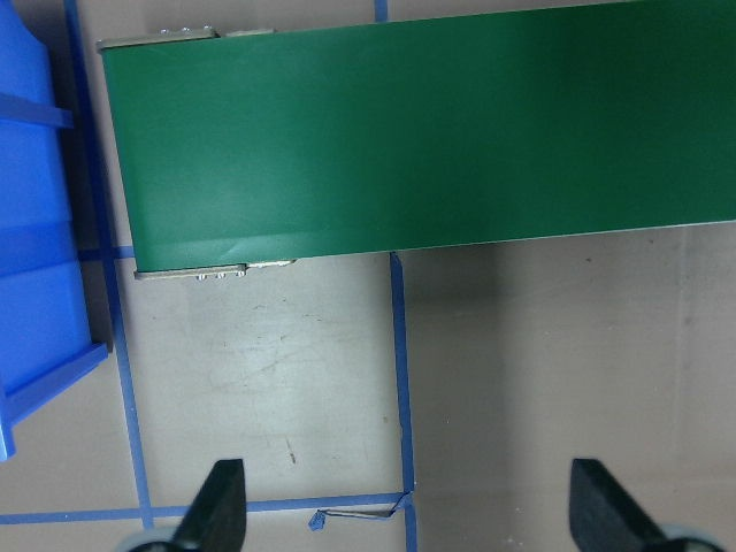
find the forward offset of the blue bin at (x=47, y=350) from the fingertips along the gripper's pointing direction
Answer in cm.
Approx. 22.4 centimeters
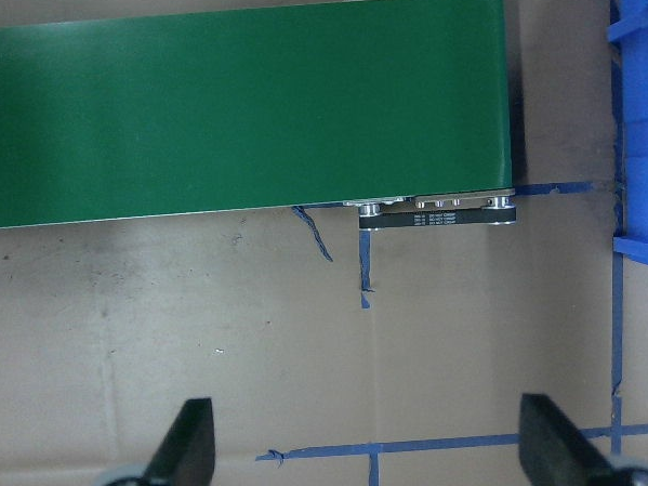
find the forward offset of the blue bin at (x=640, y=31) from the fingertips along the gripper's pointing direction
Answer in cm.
Approx. 27.8 centimeters
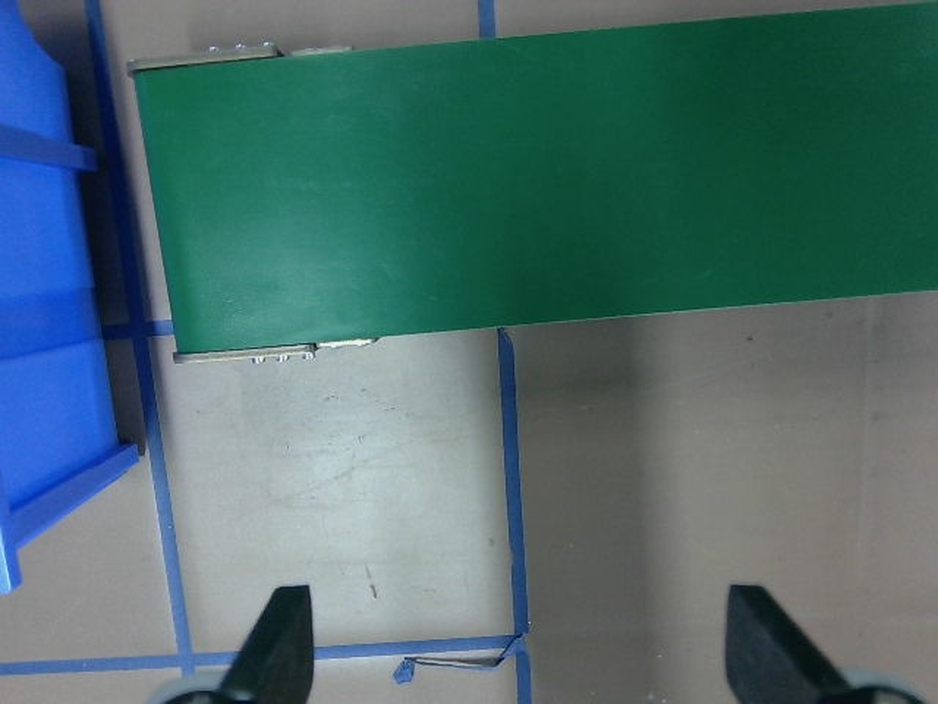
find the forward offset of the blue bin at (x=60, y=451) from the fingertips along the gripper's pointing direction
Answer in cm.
Approx. 22.3 centimeters
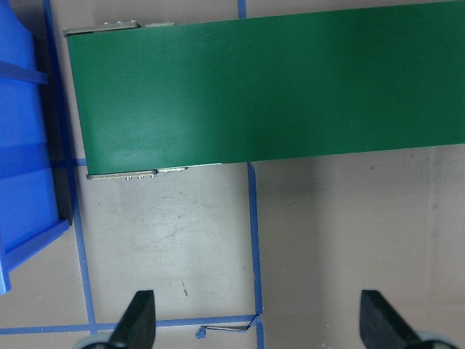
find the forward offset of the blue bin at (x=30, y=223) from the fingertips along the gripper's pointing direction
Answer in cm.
Approx. 22.2 centimeters
